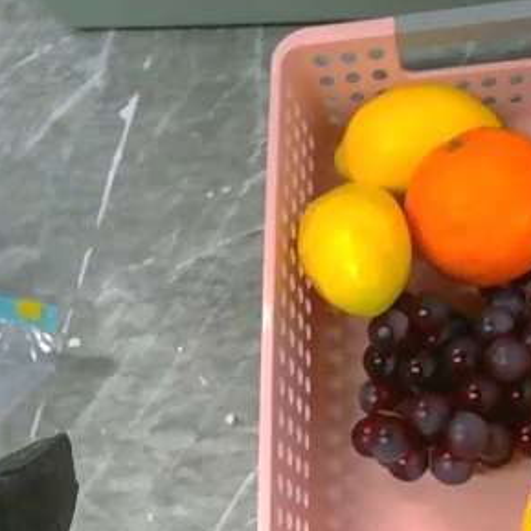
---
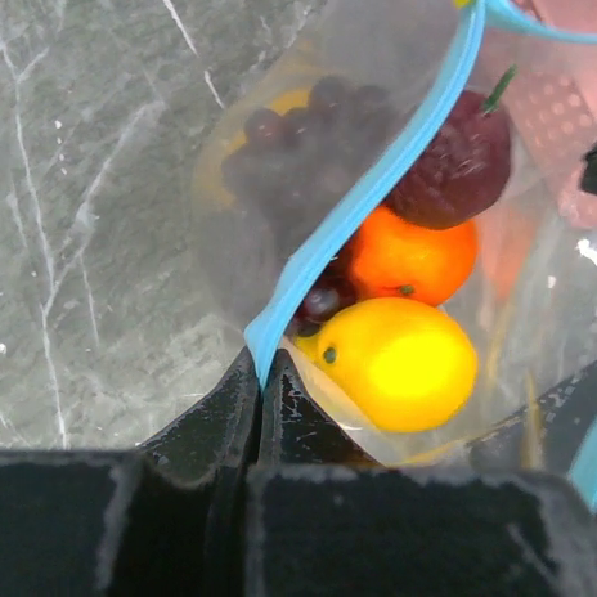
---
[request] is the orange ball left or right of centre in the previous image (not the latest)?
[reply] right
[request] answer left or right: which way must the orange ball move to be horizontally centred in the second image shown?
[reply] left
